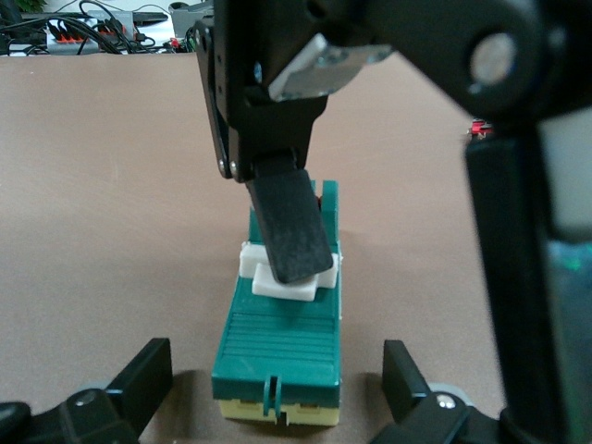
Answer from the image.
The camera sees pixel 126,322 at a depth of 17.2 centimeters.
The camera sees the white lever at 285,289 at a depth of 13.6 centimeters.
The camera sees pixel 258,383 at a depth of 11.7 centimeters.
